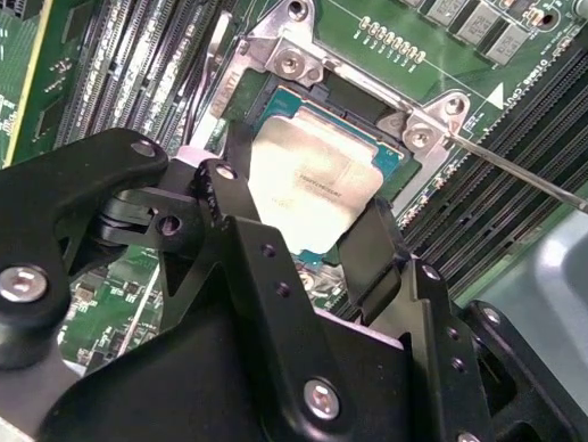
In this image, the depth of the spot at pixel (84, 322) is roughly twenty centimetres.
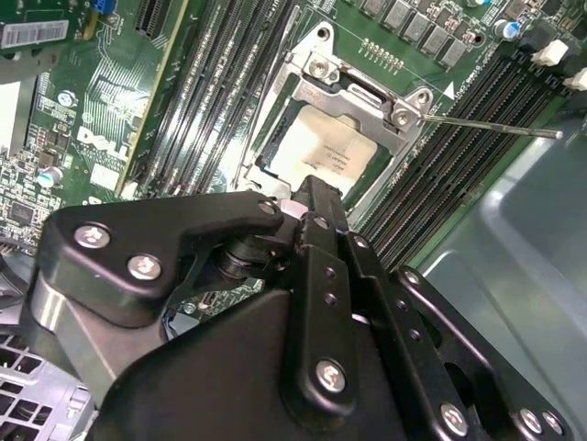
In this image, the depth of the spot at pixel (145, 237) is roughly eight centimetres.
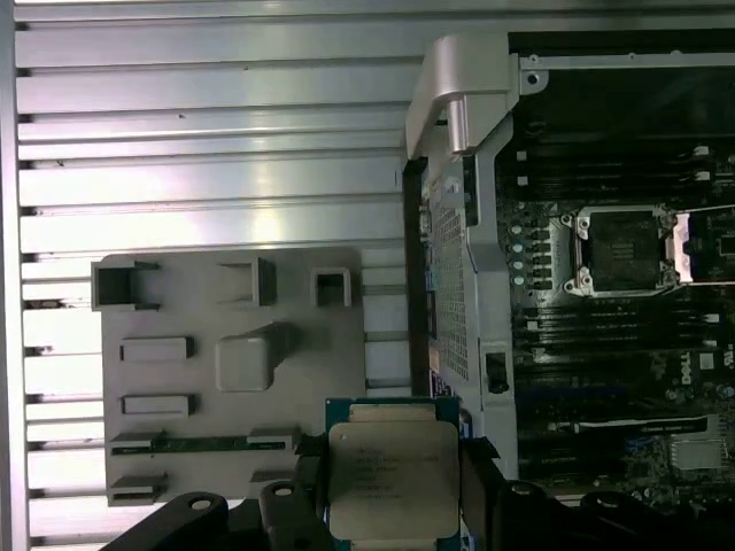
In this image, the depth of the spot at pixel (446, 146) is roughly thirty centimetres.
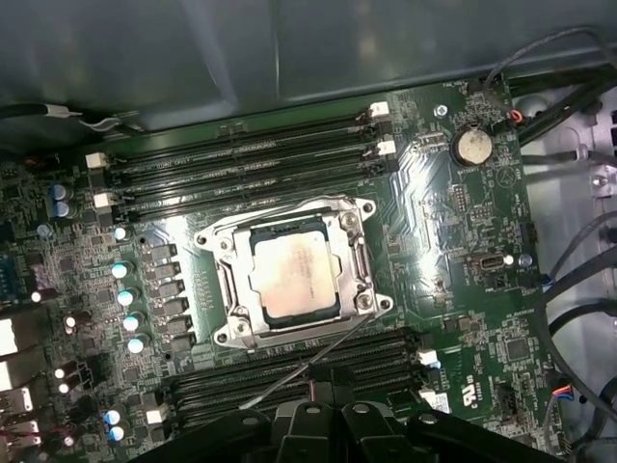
In this image, the depth of the cpu at (294, 278) is roughly twenty-one centimetres.
